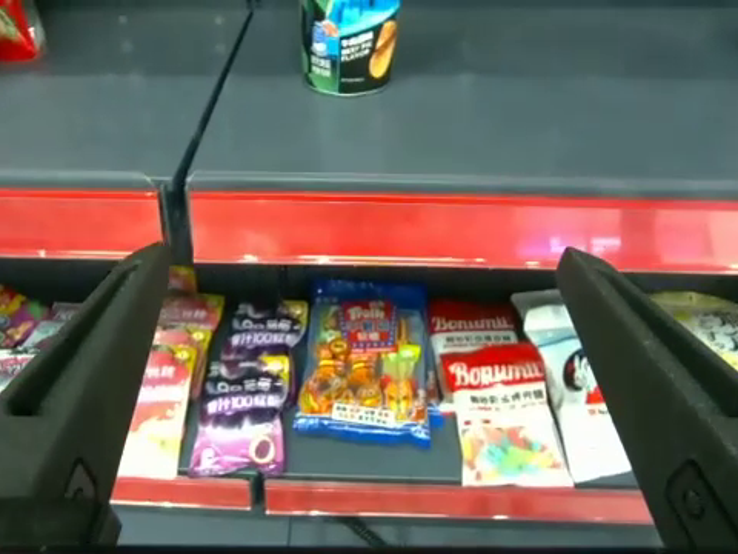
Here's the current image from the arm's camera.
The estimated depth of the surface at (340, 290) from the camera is 70.1 centimeters.
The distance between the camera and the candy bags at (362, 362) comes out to 62.9 centimeters.
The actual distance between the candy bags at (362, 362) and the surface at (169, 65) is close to 39.6 centimeters.
